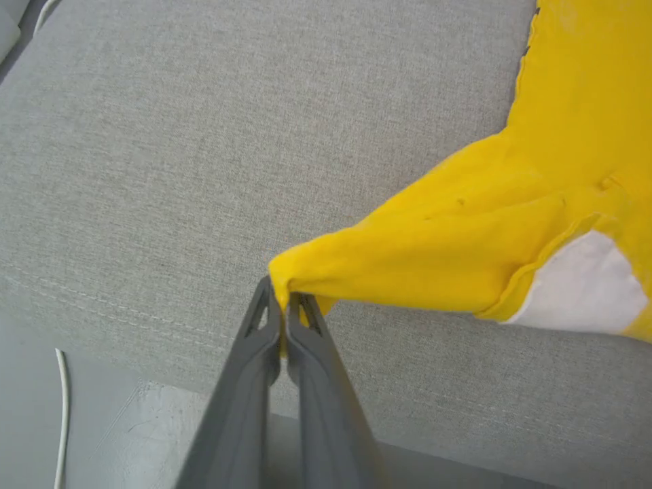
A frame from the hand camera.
Q: camera to pixel <23, 219> distance pls
A: 0.169 m
B: 0.302 m
C: 0.053 m
D: 0.094 m
A: A
Q: How far off is pixel <153, 428> from whoever took this picture?
A: 0.442 m
B: 0.764 m
A: A
Q: Tell me the distance from the viewpoint to pixel <212, 288>.
A: 0.166 m
B: 0.348 m
C: 0.079 m
D: 0.037 m
A: A
Q: the camera and pixel <274, 192> less than 0.07 m apart?
A: Yes
B: No
A: B
Q: Find the distance between pixel <221, 39> and the camera.
A: 0.112 m
B: 0.064 m
C: 0.037 m
D: 0.197 m
A: D
Q: Pixel <589, 202> is how far from the camera?
A: 0.021 m
B: 0.042 m
C: 0.161 m
D: 0.082 m
A: C
Q: How far from the camera would you say pixel <72, 153> is?
A: 0.174 m
B: 0.329 m
C: 0.624 m
A: A
